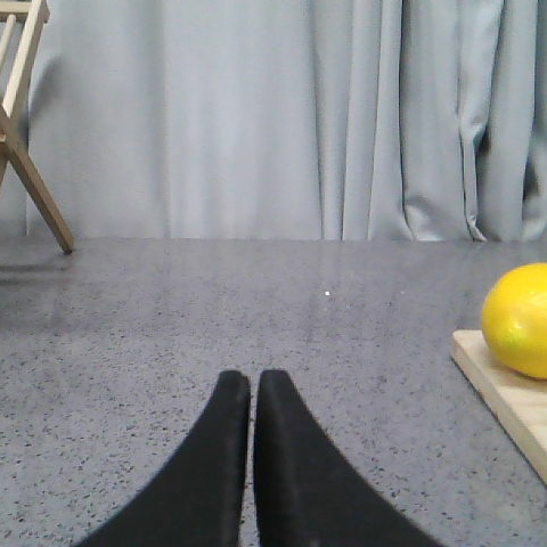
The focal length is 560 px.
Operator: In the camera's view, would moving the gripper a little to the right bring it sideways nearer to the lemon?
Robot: Yes
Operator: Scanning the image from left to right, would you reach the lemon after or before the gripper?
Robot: After
